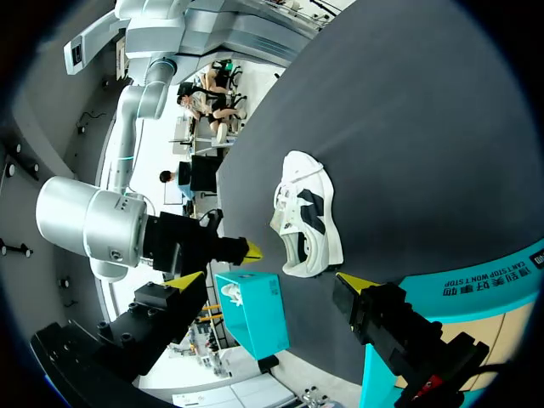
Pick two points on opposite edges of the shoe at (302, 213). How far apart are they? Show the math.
Real size: about 12.9 cm
Endpoints: (271, 218), (331, 209)
Size in pixels = sqrt((331 - 271)^2 + (218 - 209)^2) = 61 px
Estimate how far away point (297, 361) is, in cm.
163.6
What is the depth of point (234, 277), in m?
0.63
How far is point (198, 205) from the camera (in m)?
2.96
